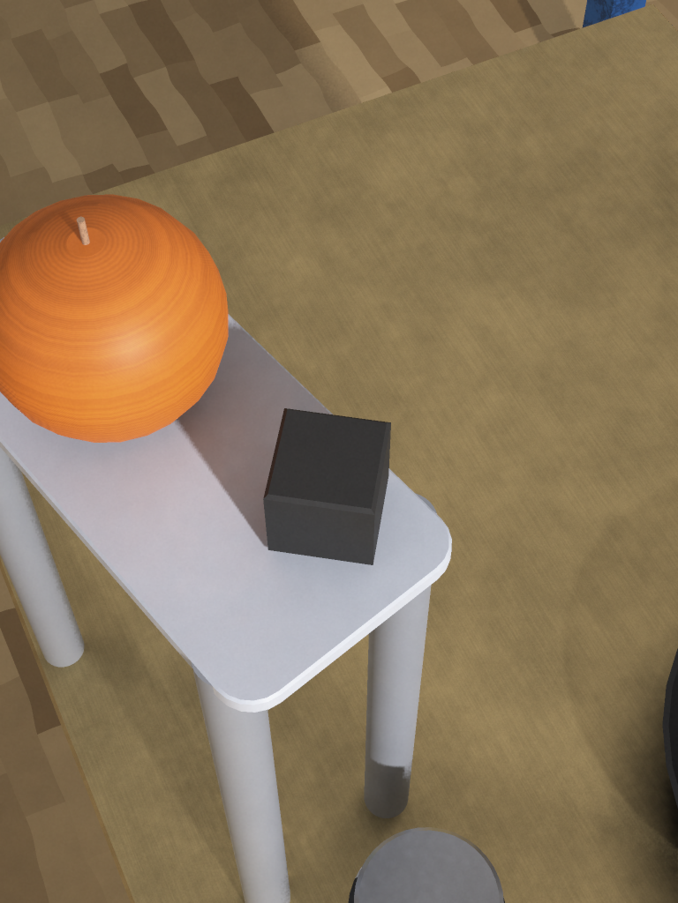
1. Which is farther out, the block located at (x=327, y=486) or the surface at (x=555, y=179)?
The surface at (x=555, y=179) is the farther one.
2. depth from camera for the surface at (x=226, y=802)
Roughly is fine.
Roughly 54 cm.
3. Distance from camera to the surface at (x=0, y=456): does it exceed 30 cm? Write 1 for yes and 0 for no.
1
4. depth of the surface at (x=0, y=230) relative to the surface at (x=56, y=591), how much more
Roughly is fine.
That's about 23 cm.
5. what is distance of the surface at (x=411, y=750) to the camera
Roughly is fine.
It's roughly 63 cm from the lens.
